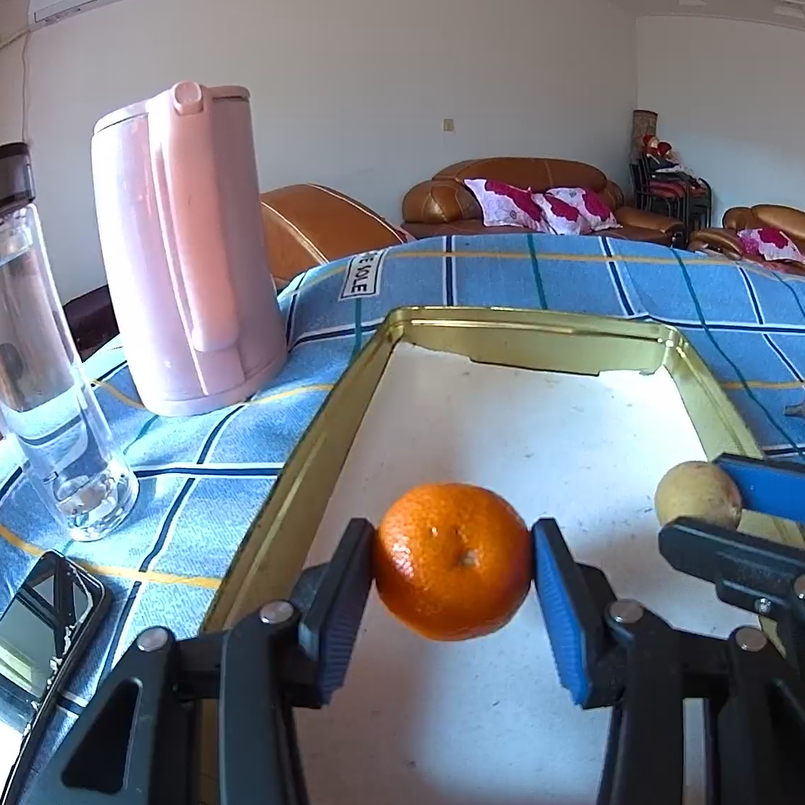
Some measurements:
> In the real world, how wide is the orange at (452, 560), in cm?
4.1 cm
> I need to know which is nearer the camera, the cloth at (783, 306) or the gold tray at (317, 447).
That would be the gold tray.
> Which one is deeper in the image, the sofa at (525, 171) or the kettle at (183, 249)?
The sofa is more distant.
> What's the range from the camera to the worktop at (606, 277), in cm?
It's about 36.3 cm away.
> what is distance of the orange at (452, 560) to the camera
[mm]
Depth: 101 mm.
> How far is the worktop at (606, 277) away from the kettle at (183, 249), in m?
approx 0.339 m
